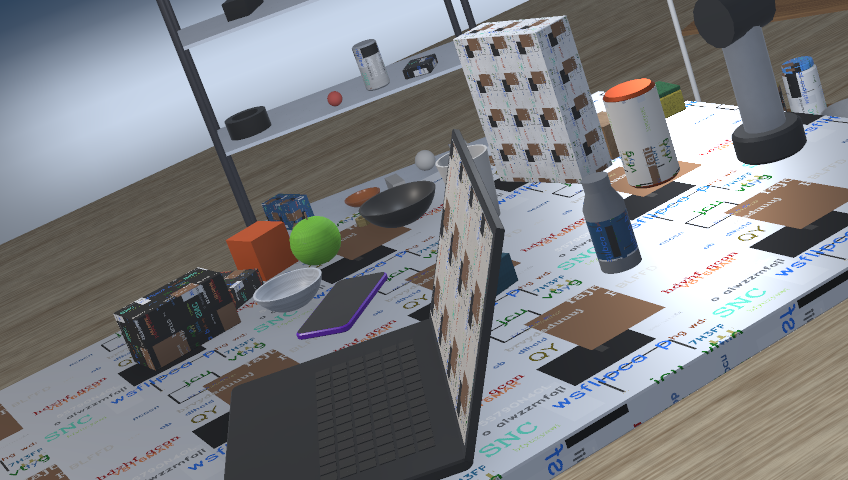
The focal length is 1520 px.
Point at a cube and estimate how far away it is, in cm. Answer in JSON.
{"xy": [262, 248], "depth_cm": 201.0}
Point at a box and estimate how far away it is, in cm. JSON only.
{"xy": [533, 100], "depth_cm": 194.9}
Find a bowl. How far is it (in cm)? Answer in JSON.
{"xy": [289, 290], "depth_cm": 192.2}
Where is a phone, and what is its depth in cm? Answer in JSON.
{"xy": [342, 306], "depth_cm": 180.9}
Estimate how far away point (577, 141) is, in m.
1.942
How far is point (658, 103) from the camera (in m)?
1.835
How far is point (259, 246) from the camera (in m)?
2.006
